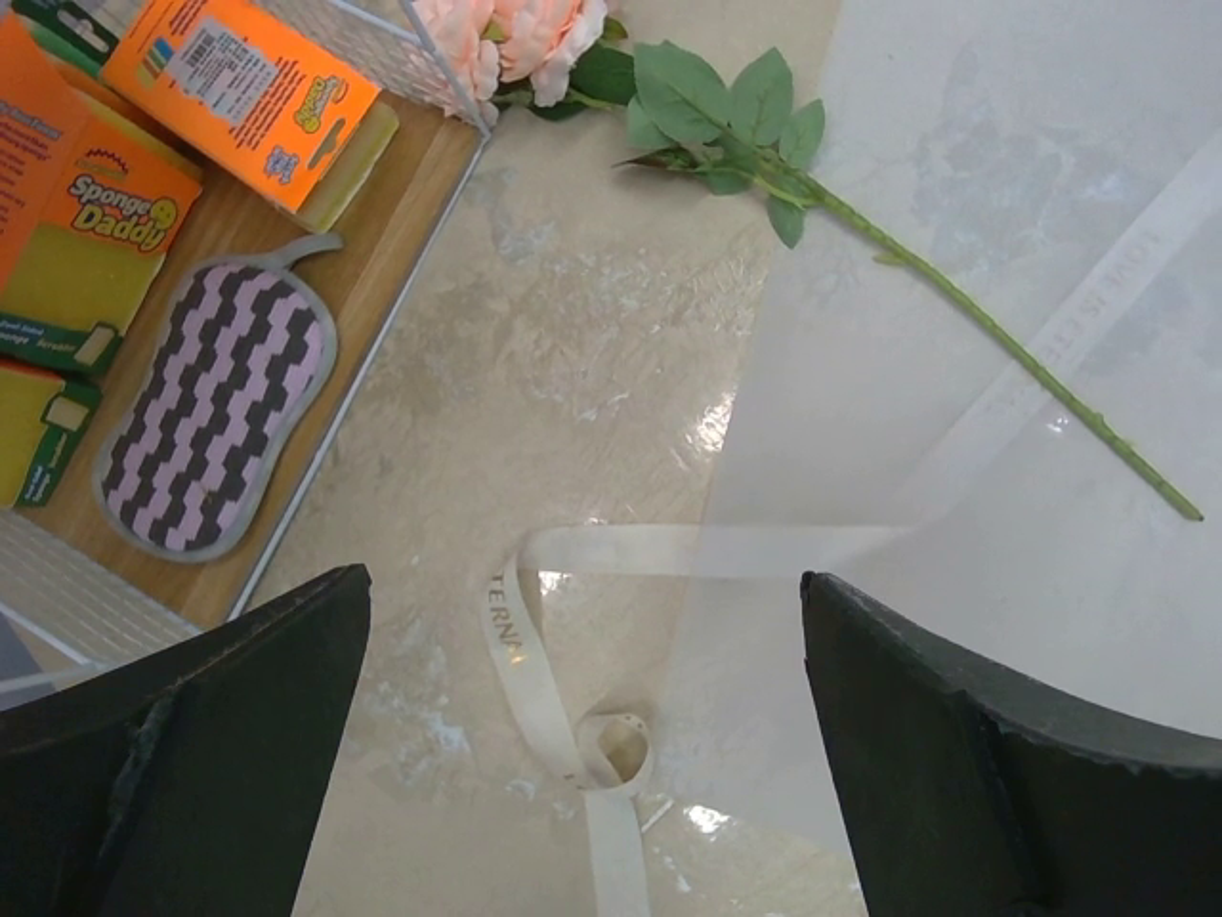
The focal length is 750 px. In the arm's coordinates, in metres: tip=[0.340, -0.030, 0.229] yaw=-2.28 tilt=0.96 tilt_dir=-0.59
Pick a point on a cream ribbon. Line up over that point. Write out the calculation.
Cream ribbon: at (529, 684)
Where the gripper would land: (673, 562)
Gap right in the picture ≈ -0.070 m
Gap up in the picture ≈ -0.060 m
Picture right, in the arm's axes = (cos(yaw), sin(yaw)) = (cos(-2.28), sin(-2.28)) = (-0.651, -0.759)
Picture up, in the arm's axes = (-sin(yaw), cos(yaw)) = (0.759, -0.651)
Move = gap right × picture right + gap up × picture up = -0.070 × (-0.651, -0.759) + (-0.060) × (0.759, -0.651) = (0.000, 0.092) m
Target = tip + move = (0.340, -0.030) + (0.000, 0.092) = (0.340, 0.062) m
Distance to move = √(0.000² + 0.092²) = 0.092 m
Lined up already (within 0.02 m)? 0.092 ≥ 0.02, so no
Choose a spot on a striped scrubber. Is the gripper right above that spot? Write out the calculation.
Striped scrubber: at (210, 411)
Where the gripper would land: (673, 562)
Gap right in the picture ≈ -0.221 m
Gap up in the picture ≈ 0.072 m
Picture right, in the arm's axes = (cos(yaw), sin(yaw)) = (cos(-2.28), sin(-2.28)) = (-0.651, -0.759)
Picture up, in the arm's axes = (-sin(yaw), cos(yaw)) = (0.759, -0.651)
Move = gap right × picture right + gap up × picture up = -0.221 × (-0.651, -0.759) + 0.072 × (0.759, -0.651) = (0.199, 0.121) m
Target = tip + move = (0.340, -0.030) + (0.199, 0.121) = (0.539, 0.091) m
Distance to move = √(0.199² + 0.121²) = 0.233 m
Lined up (within 0.02 m)? 0.233 ≥ 0.02, so no
